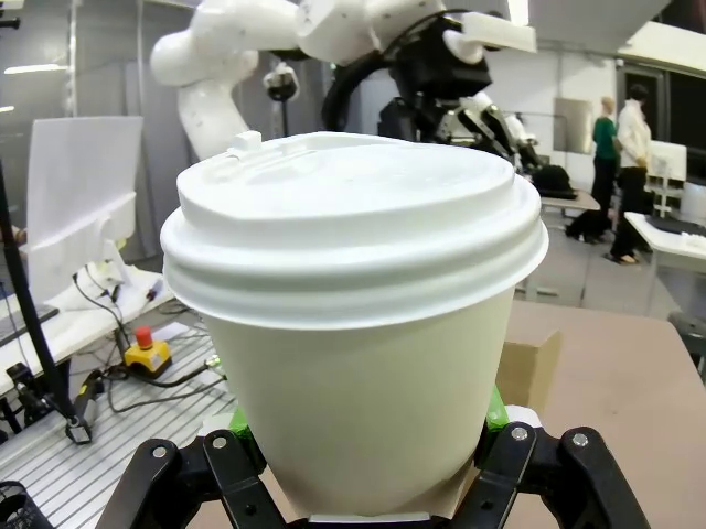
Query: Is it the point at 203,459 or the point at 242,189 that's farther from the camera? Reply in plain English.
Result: The point at 203,459 is further away.
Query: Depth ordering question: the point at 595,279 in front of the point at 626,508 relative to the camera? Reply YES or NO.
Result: NO.
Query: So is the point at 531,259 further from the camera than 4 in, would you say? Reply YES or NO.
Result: NO.
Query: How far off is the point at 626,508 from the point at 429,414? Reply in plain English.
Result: It's about 2.1 in.
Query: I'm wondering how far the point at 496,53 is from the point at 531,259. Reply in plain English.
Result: It comes to 232.8 in.
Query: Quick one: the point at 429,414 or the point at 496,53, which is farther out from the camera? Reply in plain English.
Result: It would be the point at 496,53.
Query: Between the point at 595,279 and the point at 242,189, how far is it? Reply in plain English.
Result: ~138.0 in
